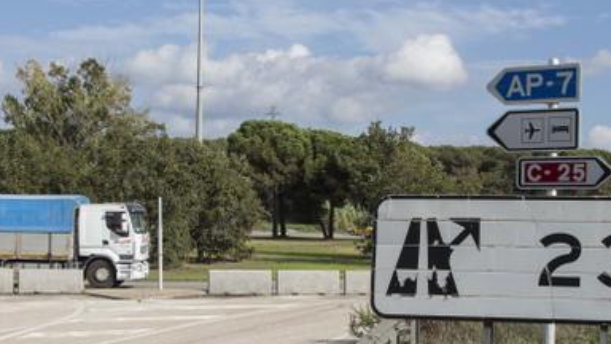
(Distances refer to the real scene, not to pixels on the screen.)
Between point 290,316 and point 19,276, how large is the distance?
11356 millimetres

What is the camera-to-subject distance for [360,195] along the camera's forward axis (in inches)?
2278

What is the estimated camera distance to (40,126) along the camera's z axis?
58.0 meters

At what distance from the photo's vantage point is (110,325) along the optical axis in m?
22.0

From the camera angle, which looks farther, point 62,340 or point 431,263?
point 62,340

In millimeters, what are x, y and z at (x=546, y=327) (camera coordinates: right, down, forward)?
(1899, 1226, 8674)

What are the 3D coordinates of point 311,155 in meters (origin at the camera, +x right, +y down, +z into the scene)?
(0.44, -1.19, 80.04)

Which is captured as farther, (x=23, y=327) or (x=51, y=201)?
(x=51, y=201)

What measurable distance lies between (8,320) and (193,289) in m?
10.2

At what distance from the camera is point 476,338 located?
12.1 m

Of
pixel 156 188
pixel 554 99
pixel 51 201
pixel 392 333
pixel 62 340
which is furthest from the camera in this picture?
pixel 156 188

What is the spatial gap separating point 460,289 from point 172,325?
596 inches

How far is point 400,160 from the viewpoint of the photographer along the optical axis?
143ft

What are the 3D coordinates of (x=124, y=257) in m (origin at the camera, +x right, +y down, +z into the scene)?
(-5.46, 2.60, 34.78)

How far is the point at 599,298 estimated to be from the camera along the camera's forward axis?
6.87 m

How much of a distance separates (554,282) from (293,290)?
24.5 m

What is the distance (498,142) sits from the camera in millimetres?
9056

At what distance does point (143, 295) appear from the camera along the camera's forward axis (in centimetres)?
3069

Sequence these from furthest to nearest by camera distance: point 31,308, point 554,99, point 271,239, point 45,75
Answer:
point 271,239
point 45,75
point 31,308
point 554,99

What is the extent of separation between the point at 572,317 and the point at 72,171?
4130cm

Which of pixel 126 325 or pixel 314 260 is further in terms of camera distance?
pixel 314 260

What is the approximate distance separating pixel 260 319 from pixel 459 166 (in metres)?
54.1

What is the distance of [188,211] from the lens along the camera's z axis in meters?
44.9
